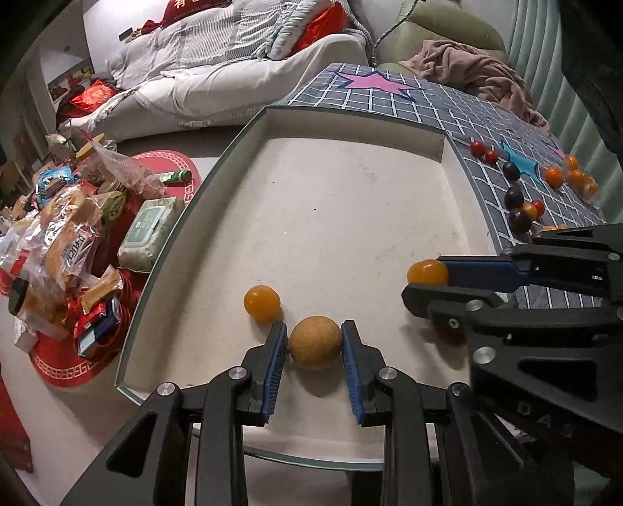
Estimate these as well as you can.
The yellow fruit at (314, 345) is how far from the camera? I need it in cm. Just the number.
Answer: 10
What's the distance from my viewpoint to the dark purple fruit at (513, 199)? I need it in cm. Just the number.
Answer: 18
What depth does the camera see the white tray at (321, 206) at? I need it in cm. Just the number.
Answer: 18
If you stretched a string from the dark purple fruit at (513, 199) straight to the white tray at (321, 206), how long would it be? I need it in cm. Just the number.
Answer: 21
